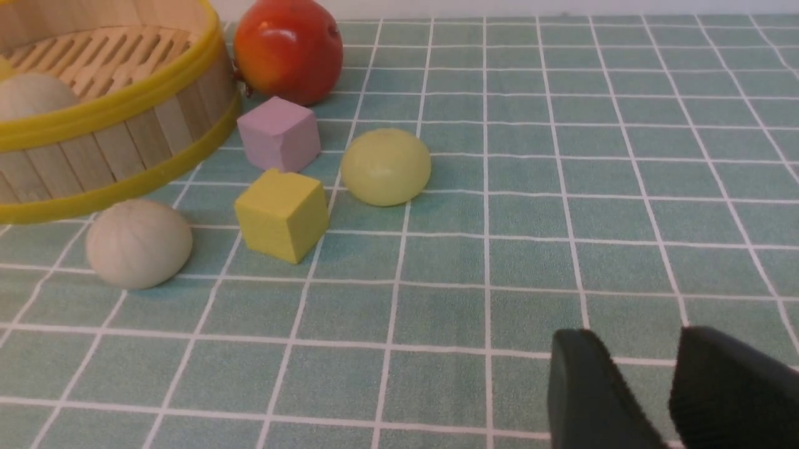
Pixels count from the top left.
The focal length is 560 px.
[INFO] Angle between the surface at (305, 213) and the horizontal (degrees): 87°
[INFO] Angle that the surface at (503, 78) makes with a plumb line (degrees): 90°
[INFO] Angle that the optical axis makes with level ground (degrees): 44°
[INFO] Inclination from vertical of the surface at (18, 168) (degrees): 1°
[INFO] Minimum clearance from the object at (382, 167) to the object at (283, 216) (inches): 0.8 in
